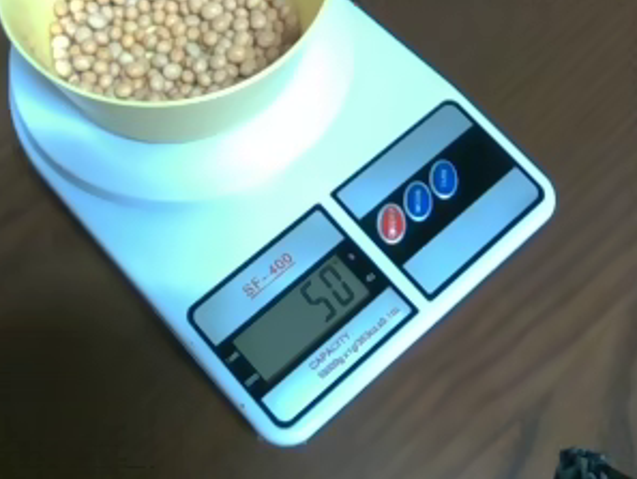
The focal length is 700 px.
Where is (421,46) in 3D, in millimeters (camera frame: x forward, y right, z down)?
(334, 46, -89)

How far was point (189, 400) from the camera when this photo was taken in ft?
0.844

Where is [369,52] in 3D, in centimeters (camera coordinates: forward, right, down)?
(30.1, 2.0, -7.8)

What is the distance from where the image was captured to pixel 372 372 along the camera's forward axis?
0.254 meters

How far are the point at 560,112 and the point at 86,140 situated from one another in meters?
0.205

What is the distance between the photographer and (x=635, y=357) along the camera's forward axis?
281mm

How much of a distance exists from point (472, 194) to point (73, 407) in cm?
17.4

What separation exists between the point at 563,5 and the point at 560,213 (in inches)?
4.38

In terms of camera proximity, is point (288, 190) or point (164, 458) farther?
point (288, 190)

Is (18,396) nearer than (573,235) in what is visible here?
Yes

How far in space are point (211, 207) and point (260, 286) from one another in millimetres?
36

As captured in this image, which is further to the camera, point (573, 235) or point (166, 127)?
point (573, 235)

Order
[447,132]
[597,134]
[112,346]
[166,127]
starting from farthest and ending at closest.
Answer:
[597,134] → [447,132] → [112,346] → [166,127]

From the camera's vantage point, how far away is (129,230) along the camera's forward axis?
25.8 cm

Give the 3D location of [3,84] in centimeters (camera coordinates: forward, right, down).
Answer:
(30.8, -14.6, -7.2)

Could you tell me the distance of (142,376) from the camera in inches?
10.20

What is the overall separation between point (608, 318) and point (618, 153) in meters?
0.076

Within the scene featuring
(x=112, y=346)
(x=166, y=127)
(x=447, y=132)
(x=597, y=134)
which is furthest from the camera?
(x=597, y=134)

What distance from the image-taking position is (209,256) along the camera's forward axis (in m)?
0.258

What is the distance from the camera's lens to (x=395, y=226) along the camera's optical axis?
0.899ft

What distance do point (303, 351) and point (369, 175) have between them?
0.075 metres

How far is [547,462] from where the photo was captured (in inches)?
10.28

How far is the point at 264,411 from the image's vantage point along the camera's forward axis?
243 millimetres
